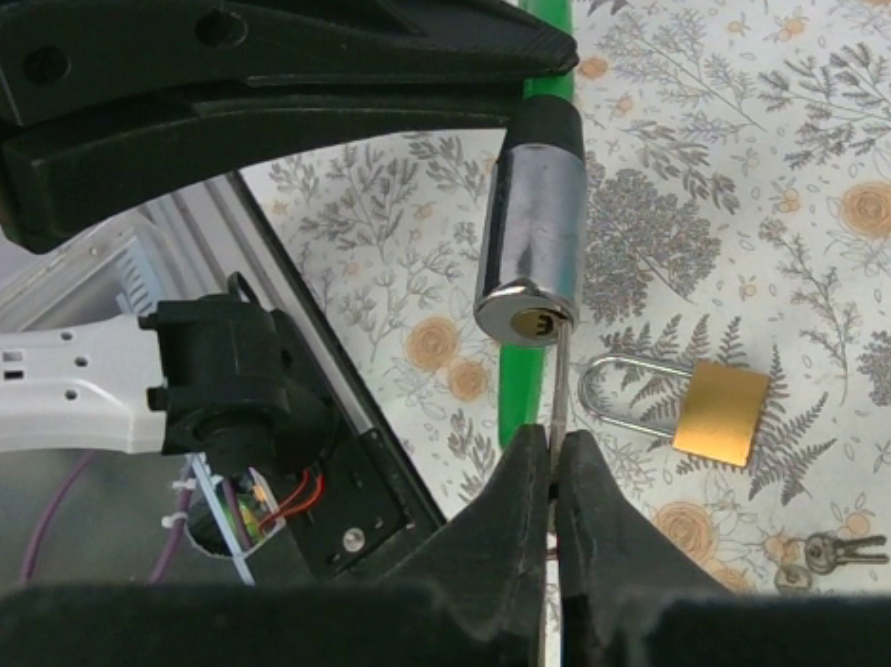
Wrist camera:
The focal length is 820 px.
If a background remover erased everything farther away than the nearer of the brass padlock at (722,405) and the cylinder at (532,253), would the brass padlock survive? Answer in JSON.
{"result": "no"}
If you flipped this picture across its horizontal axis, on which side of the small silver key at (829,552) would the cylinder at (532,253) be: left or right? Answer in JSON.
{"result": "left"}
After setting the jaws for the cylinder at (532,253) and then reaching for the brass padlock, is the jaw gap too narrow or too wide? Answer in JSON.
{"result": "too narrow"}
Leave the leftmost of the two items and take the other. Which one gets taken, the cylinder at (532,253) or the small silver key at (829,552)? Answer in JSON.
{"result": "the small silver key"}
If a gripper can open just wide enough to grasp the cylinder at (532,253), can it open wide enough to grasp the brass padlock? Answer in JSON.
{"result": "no"}
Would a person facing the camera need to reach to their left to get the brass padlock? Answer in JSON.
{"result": "yes"}
